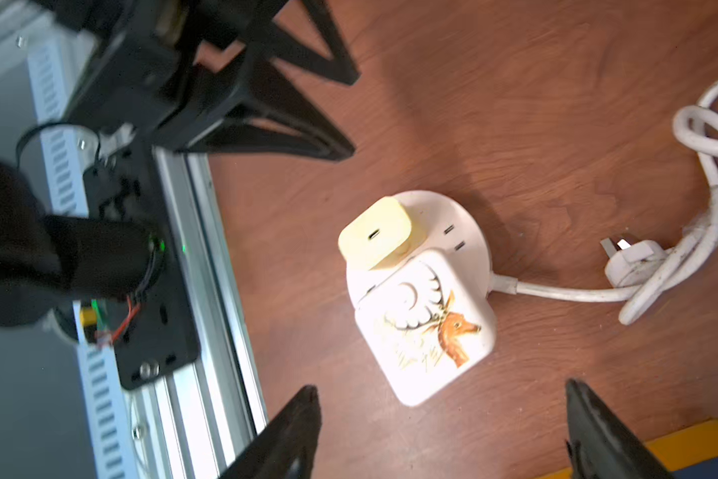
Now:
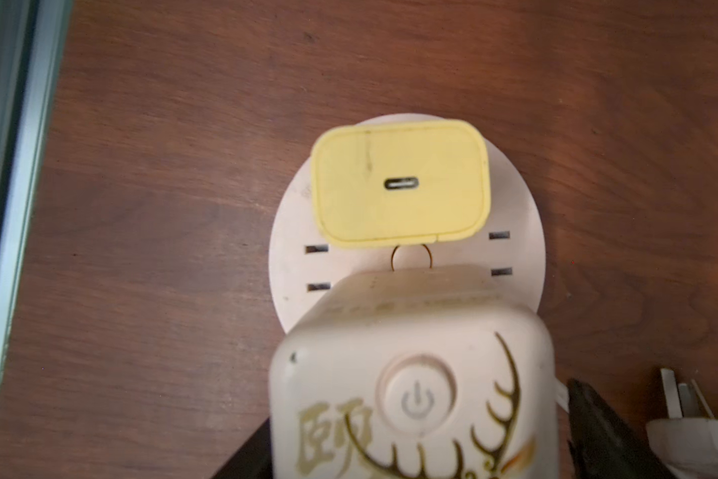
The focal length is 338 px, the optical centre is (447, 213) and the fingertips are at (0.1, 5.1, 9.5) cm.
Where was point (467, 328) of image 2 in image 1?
[411, 266]
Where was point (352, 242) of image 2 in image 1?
[374, 269]
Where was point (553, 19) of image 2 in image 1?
[430, 106]
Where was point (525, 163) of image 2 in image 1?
[456, 183]
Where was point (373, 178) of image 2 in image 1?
[364, 239]
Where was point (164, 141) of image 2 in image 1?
[291, 289]
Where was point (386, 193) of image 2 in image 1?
[371, 241]
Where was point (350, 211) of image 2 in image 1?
[363, 257]
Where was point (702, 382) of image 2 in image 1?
[634, 232]
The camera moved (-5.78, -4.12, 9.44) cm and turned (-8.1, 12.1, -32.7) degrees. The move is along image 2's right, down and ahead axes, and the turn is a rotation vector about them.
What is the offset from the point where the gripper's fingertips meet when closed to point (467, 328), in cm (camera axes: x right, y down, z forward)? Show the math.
In image 1: (411, 266)
Lens distortion: small
With the camera's turn undone = (411, 266) rotated by (8.1, -12.1, 32.7) degrees = (329, 172)
Shift in y = 172 - 328 = -156 px
Pixels from centre = 172 - 213 = -41 px
Depth = (focal length · move down - pixels from centre · move ahead) / shift = (338 · (-4.12) - (-41) · 9.44) / (-156) = (-1392.56 - (-387.04)) / (-156) = -1005.52 / (-156) = 6.4 cm
Right of the camera ≈ 0.4 cm
Down from the camera ≈ 2.0 cm
Offset = (right, down, depth) - fingertips = (0.4, 2.0, 6.4) - (0.1, 5.1, 9.5) = (0.3, -3.1, -3.1) cm
Between the fingers? no
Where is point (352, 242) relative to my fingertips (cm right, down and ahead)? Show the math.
In image 1: (374, 269)
Lens distortion: small
With the camera's turn undone = (374, 269) rotated by (8.1, -12.1, 32.7) degrees = (292, 153)
Shift in y = 153 - 242 = -89 px
Pixels from centre = 153 - 213 = -60 px
Depth = (focal length · move down - pixels from centre · move ahead) / shift = (338 · (-4.12) - (-60) · 9.44) / (-89) = (-1392.56 - (-566.4)) / (-89) = -826.16 / (-89) = 9.3 cm
Right of the camera = (x - centre x) · depth / focal length = (352 - 447) · 9.3 / 338 = -2.6 cm
Down from the camera = (y - centre y) · depth / focal length = (242 - 213) · 9.3 / 338 = 0.8 cm
Offset = (right, down, depth) - fingertips = (-2.6, 0.8, 9.3) - (0.1, 5.1, 9.5) = (-2.7, -4.3, -0.2) cm
Between the fingers? no
